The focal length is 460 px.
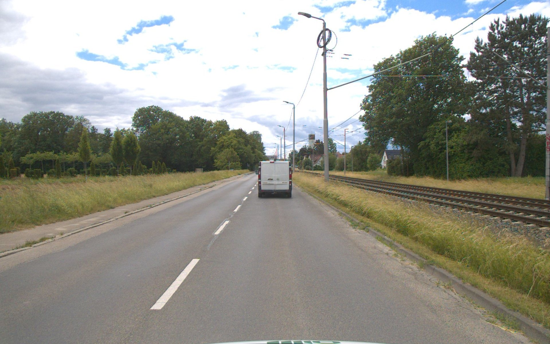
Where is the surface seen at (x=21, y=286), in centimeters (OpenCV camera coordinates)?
(-355, 153, 635)

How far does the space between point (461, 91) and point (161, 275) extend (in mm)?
49802

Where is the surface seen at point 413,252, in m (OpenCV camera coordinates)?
(2.40, 1.43, 8.31)

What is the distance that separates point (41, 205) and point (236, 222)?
641 centimetres

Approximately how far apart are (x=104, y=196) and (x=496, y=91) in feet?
136

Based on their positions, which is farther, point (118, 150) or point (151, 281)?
point (118, 150)

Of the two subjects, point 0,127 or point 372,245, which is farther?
point 0,127

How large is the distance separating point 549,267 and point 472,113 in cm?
4484

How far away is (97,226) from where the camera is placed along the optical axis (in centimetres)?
1308

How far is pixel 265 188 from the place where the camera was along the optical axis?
24.2m

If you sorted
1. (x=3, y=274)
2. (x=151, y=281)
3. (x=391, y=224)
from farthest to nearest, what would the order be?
(x=391, y=224) > (x=3, y=274) > (x=151, y=281)

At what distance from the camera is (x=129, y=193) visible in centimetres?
2191

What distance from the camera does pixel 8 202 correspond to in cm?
1421

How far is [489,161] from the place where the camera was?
1846 inches

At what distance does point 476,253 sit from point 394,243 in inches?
98.5

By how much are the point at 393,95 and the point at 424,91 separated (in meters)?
3.94

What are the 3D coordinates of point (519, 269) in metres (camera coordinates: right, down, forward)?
(2.99, 1.19, 5.76)

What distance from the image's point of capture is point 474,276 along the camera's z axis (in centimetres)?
616

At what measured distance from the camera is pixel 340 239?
10.3 m

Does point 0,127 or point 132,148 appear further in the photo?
point 132,148

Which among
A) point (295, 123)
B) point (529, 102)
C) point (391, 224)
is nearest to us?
point (391, 224)

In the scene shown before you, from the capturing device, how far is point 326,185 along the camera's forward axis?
2044 cm

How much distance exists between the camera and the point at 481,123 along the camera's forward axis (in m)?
52.5
